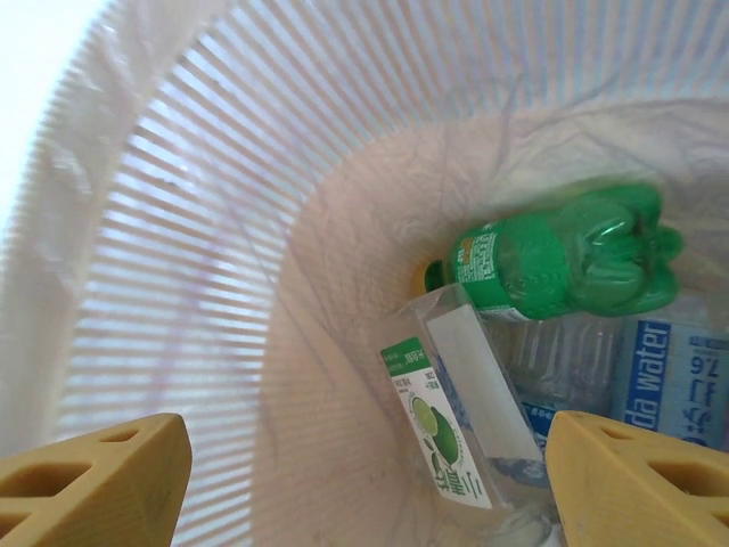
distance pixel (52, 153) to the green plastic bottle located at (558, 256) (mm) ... 206
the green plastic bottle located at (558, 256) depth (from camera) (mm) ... 220
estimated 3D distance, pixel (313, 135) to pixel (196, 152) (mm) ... 44
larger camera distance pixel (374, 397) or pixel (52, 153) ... pixel (374, 397)
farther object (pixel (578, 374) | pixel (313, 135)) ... pixel (578, 374)
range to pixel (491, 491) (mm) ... 234
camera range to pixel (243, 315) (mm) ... 179
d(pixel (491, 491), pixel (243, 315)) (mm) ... 161
